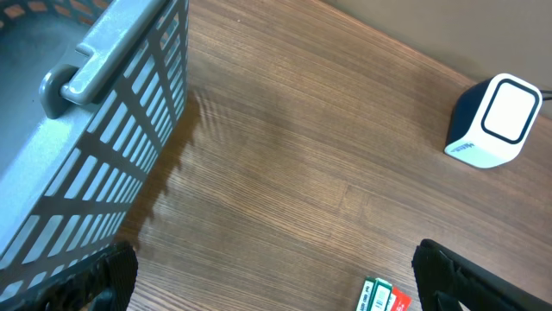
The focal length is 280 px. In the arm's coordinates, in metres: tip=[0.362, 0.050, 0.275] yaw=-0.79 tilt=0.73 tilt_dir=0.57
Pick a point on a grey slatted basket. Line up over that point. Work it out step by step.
Grey slatted basket: at (95, 52)
Going straight down, the gripper lands at: (235, 235)
Error right in the image ≈ -0.070 m
Error up in the image ≈ 0.075 m
Image right, in the arm's axes = (cos(yaw), sin(yaw)) = (cos(-0.79), sin(-0.79)) = (0.704, -0.710)
Image up, in the arm's axes = (-sin(yaw), cos(yaw)) = (0.710, 0.704)
Move = error right × image right + error up × image up = -0.070 × (0.704, -0.710) + 0.075 × (0.710, 0.704) = (0.004, 0.102) m
Goal = tip + move = (0.362, 0.050) + (0.004, 0.102) = (0.366, 0.152) m
Length of the move = √(0.004² + 0.102²) = 0.102 m
Lined up before the move (within 0.02 m)? 0.102 ≥ 0.02, so no
